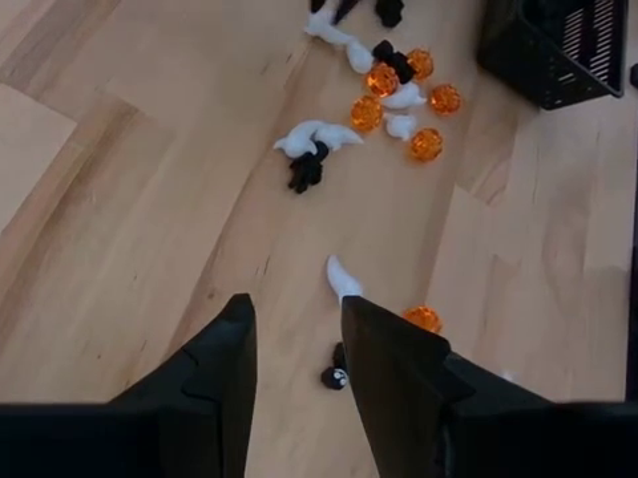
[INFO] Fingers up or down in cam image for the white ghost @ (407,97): up
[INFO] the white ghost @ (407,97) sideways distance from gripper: 8.8 cm to the right
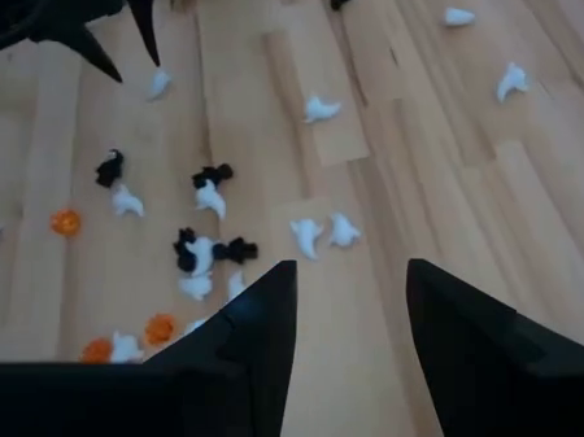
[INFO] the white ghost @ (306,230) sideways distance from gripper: 1.5 cm to the left
